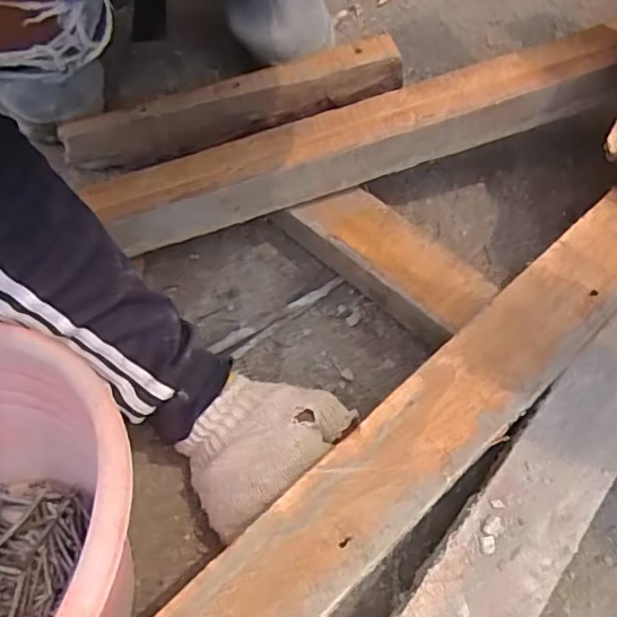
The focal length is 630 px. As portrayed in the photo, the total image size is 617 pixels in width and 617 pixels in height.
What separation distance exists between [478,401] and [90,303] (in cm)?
23.0

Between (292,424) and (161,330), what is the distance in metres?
0.100

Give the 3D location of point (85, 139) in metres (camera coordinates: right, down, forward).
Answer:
(-0.207, -0.157, 0.588)

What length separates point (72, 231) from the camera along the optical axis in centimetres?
34.8

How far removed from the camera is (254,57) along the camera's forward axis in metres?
0.639

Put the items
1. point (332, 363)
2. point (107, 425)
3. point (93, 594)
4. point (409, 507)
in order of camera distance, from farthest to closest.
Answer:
point (332, 363)
point (409, 507)
point (107, 425)
point (93, 594)

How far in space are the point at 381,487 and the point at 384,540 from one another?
1.07 inches

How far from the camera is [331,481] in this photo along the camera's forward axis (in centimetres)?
34.7

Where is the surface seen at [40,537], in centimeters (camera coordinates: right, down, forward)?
(-17.3, 14.8, 40.9)

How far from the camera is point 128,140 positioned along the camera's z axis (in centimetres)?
60.1

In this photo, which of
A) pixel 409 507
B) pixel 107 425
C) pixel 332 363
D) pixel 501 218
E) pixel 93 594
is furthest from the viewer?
pixel 501 218

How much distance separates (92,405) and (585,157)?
501 mm

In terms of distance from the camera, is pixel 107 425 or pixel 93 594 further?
pixel 107 425

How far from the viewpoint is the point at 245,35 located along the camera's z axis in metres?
0.641

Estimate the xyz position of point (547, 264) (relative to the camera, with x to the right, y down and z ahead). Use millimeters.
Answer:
(157, -29, 416)

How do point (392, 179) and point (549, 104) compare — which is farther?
point (392, 179)

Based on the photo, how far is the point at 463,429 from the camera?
359 millimetres

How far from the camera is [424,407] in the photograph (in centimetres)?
36.6

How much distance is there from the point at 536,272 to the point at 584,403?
0.089m

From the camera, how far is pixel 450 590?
34.7cm

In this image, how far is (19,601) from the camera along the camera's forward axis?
0.388m

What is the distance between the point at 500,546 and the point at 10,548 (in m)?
0.311
